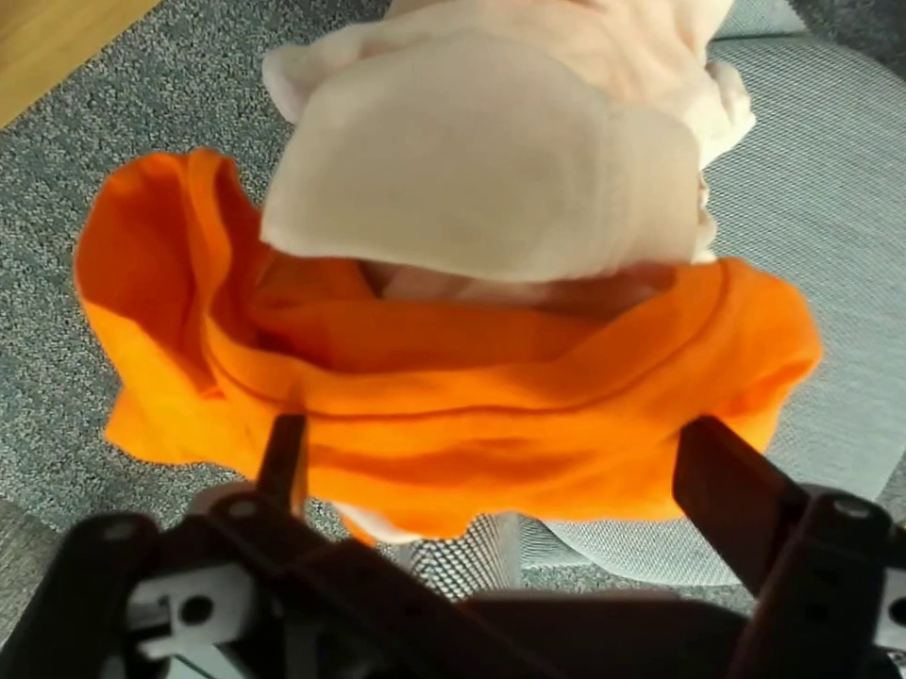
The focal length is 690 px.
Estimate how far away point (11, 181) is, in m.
0.903
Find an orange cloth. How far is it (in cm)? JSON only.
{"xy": [488, 408], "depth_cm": 14.9}
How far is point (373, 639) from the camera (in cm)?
8.0
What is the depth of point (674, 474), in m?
0.162
